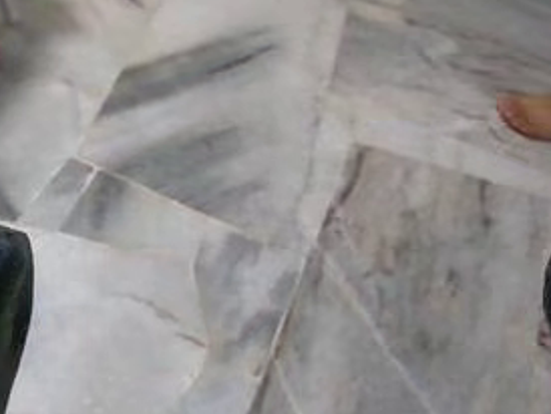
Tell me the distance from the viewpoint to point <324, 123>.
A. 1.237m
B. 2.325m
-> A.
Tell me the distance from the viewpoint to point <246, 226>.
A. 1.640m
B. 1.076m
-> B.
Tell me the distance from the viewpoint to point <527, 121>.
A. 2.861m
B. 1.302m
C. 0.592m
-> B.
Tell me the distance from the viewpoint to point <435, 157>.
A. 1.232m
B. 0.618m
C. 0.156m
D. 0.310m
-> A.
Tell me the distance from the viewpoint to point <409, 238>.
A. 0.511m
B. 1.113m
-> B.
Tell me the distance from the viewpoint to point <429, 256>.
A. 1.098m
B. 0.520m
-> A.
